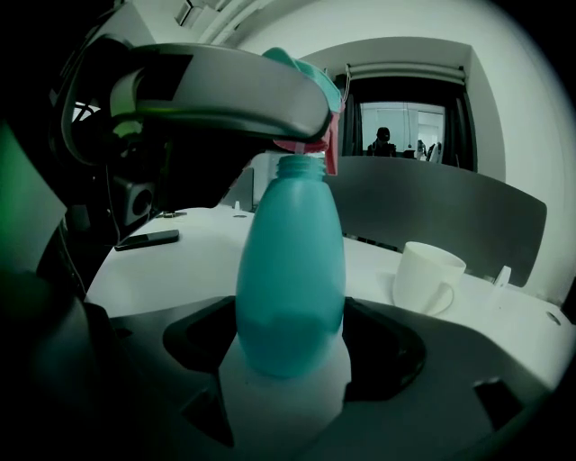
Locate a spray bottle and estimate the distance from the camera (cm). Not visible? Then just say "None".
Answer:
290,271, 6.0 cm
Is point 366,197 nearer the camera than point 293,230 is?
Answer:
Nope.
Judge whether point 246,304 lies more than 10 cm away from the camera.
Answer:
Nope.
